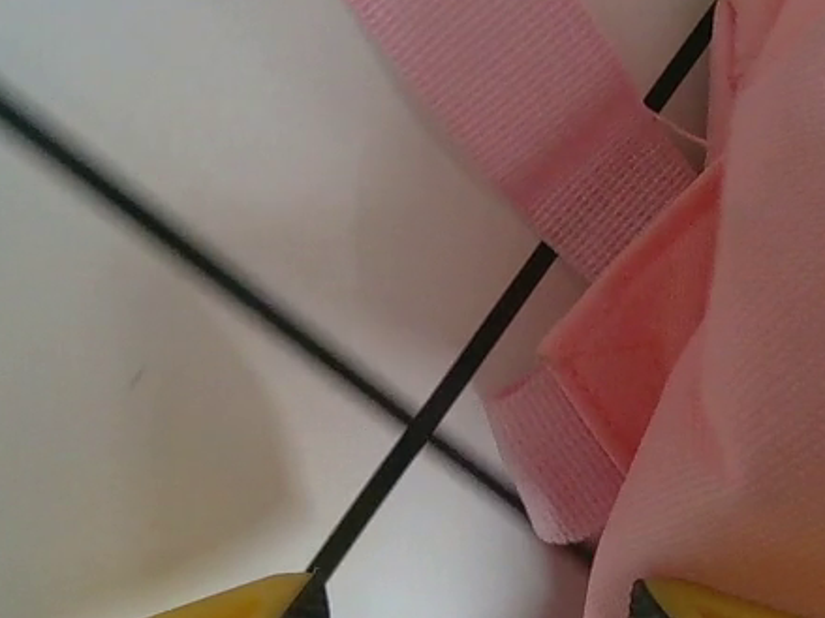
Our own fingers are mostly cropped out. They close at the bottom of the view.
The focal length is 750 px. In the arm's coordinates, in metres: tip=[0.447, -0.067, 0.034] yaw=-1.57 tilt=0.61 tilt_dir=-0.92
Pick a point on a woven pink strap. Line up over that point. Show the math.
Woven pink strap: pixel (529, 96)
Where the gripper would land: (407, 554)
Offset right in the image ≈ 0.020 m
Offset up in the image ≈ 0.069 m
Image right, in the arm's axes = (cos(yaw), sin(yaw)) = (cos(-1.57), sin(-1.57)) = (0.001, -1.000)
Image up, in the arm's axes = (-sin(yaw), cos(yaw)) = (1.000, 0.001)
Move = offset right · image right + offset up · image up = 0.020 · (0.001, -1.000) + 0.069 · (1.000, 0.001) = (0.069, -0.020) m
Goal = tip + move = (0.447, -0.067) + (0.069, -0.020) = (0.516, -0.087) m
Length of the move = √(0.069² + (-0.020)²) = 0.072 m
Lined up already (within 0.02 m)? 0.072 ≥ 0.02, so no
